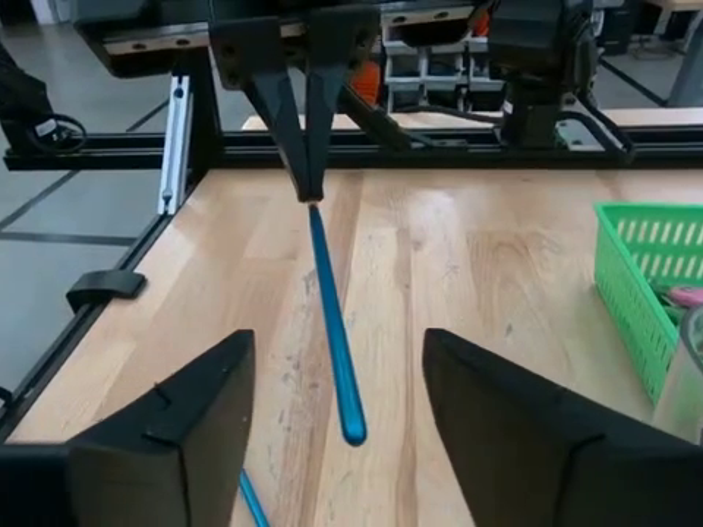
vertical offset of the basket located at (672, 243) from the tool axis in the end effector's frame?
It's 44 millimeters down in the gripper's frame.

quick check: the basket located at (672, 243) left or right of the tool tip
Confirmed: right.

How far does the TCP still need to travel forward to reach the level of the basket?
Estimated 211 millimeters.

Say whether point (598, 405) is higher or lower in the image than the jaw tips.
In the image, point (598, 405) appears lower than the jaw tips.

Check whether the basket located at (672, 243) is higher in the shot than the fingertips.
Yes.

